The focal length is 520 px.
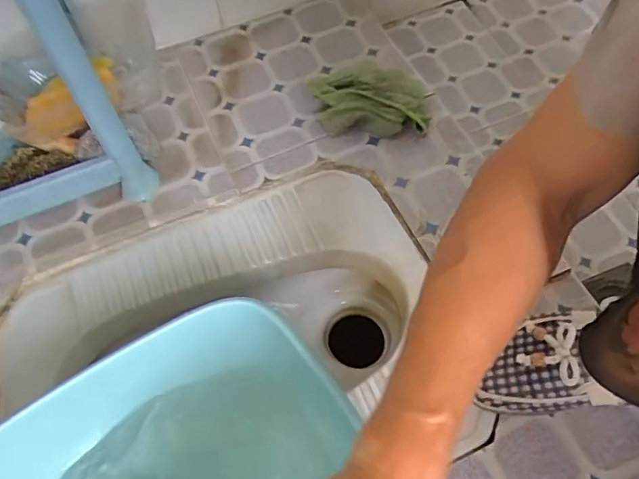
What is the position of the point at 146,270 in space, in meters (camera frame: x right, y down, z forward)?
(-0.209, 0.037, 0.633)

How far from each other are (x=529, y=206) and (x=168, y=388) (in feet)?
1.18

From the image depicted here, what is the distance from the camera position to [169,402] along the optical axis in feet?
1.64

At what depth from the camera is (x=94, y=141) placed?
614 mm

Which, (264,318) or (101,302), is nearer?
(264,318)

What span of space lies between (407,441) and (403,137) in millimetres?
470

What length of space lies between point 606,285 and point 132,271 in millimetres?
611

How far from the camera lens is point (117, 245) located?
0.65m

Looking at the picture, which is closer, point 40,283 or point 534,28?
point 40,283

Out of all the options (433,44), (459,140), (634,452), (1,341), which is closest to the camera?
(634,452)

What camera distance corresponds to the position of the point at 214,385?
504 millimetres

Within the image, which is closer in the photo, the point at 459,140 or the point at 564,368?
the point at 564,368

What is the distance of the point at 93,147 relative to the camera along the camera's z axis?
2.042 ft

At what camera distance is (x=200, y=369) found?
49.0cm

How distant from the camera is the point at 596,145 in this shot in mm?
280

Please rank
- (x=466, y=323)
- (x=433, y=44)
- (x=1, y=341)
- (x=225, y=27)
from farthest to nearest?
(x=433, y=44)
(x=225, y=27)
(x=1, y=341)
(x=466, y=323)

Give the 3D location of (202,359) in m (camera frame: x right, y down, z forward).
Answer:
(-0.108, 0.111, 0.483)

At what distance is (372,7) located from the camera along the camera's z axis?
878mm

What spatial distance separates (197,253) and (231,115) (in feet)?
0.72

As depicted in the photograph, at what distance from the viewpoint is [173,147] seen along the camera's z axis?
0.72 meters

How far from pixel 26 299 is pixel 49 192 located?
129mm

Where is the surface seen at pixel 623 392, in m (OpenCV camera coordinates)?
(0.174, 0.088, 0.301)

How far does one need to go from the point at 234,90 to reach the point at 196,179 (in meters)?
0.17
